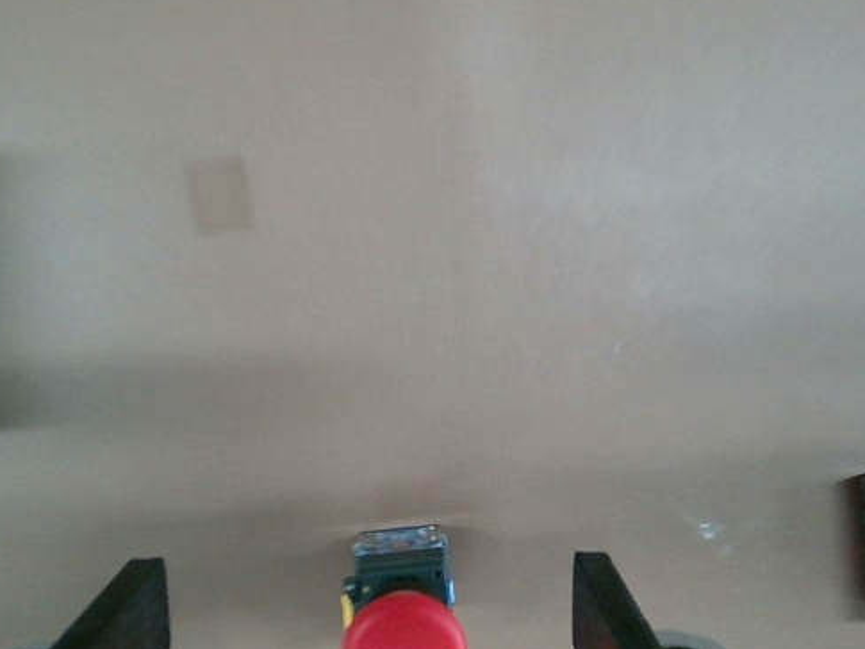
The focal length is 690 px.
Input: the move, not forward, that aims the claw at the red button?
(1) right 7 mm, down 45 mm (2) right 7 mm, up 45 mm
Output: (1)
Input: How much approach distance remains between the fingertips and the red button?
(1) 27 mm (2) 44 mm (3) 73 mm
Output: (2)
